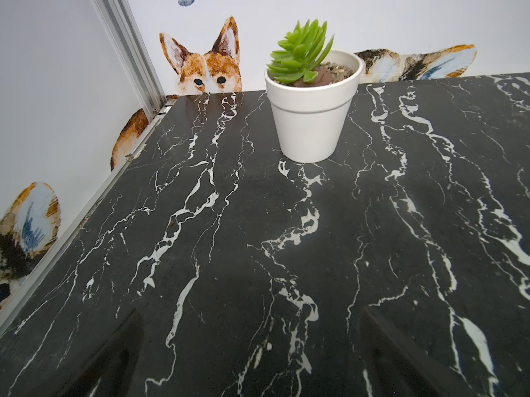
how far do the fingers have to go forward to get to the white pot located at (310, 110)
15.0 centimetres.

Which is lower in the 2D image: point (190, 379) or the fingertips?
Point (190, 379).

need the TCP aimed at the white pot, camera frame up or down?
Up.

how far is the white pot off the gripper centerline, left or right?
Right 5.3 centimetres.

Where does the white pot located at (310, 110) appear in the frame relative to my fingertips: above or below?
Above.

